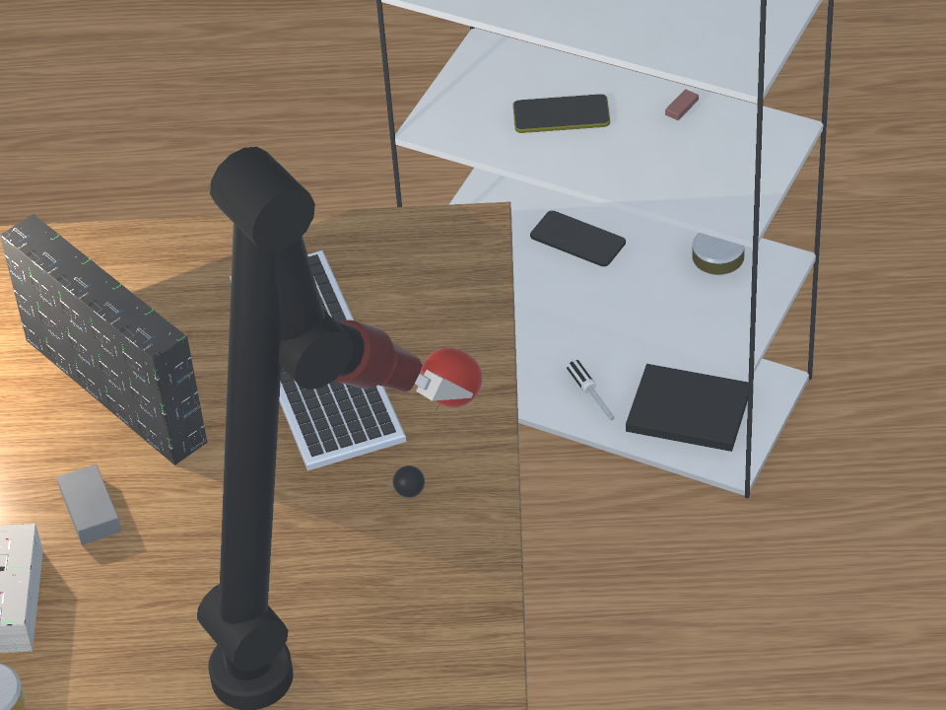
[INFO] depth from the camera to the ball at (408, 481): 3.30 meters
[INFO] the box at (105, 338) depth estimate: 3.33 meters
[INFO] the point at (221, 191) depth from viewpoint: 2.66 meters
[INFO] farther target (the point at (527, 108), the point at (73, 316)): the point at (527, 108)
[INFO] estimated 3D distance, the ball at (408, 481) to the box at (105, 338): 0.41 meters
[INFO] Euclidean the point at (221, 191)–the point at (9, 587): 0.75 meters
